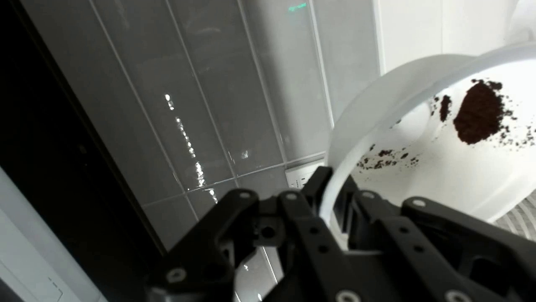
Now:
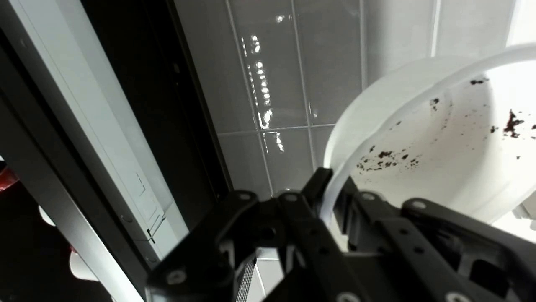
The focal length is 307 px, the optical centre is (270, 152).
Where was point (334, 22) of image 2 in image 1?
[236, 77]
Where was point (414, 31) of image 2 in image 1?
[307, 74]
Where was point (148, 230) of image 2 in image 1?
out of view
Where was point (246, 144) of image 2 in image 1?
[175, 207]
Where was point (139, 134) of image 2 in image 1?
[45, 231]
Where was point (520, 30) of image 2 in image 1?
[388, 62]
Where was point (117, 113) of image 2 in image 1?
[13, 215]
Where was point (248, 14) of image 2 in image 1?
[150, 81]
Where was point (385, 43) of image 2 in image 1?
[286, 88]
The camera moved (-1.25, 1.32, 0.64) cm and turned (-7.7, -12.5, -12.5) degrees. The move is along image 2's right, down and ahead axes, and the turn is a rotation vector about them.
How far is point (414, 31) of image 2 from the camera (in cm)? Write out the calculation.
Match in image 1: (307, 74)
Lens distortion: small
Corrected for the turn = (307, 74) rotated by (7.7, 12.5, 12.5) degrees = (404, 41)
Parallax in x = 404 - 414 = -10 px
Pixels from centre = 404 - 270 = 134 px
Depth = (focal length * move right - pixels from centre * move ahead) / parallax = (307 * (-1.25) - 134 * 0.64) / (-10) = (-383.75 - 85.76) / (-10) = -469.51 / (-10) = 47.0 cm
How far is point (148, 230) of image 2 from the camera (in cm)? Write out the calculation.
Match in image 1: out of view, so can't triangulate
Depth: about 39.9 cm
